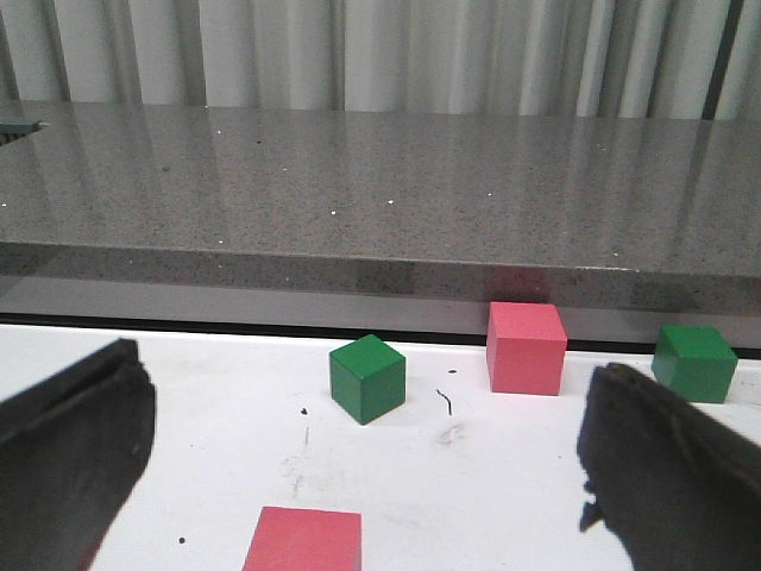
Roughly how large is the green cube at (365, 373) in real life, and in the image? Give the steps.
True span ~ 6.5 cm
Opposite edges: (351, 343), (385, 412)
Apparent span = sqrt((385 - 351)**2 + (412 - 343)**2) = 77 px
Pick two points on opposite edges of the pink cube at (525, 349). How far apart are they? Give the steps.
True span ~ 8.2 cm
Opposite edges: (523, 393), (529, 303)
Apparent span = sqrt((529 - 523)**2 + (393 - 303)**2) = 90 px
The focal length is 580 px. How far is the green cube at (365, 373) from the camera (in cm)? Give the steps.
Distance from the camera = focal length * true span / apparent span = 580 * 6.5 / 77 = 49.0 cm
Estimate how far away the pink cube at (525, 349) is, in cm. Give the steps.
Distance from the camera = focal length * true span / apparent span = 580 * 8.2 / 90 = 52.8 cm
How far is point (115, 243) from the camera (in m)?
0.58
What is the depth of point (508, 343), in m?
0.50
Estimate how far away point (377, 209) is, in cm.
66.9
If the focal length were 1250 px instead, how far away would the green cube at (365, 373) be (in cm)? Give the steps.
Distance from the camera = focal length * true span / apparent span = 1250 * 6.5 / 77 = 105.5 cm
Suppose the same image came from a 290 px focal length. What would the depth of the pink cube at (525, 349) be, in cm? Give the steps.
Distance from the camera = focal length * true span / apparent span = 290 * 8.2 / 90 = 26.4 cm
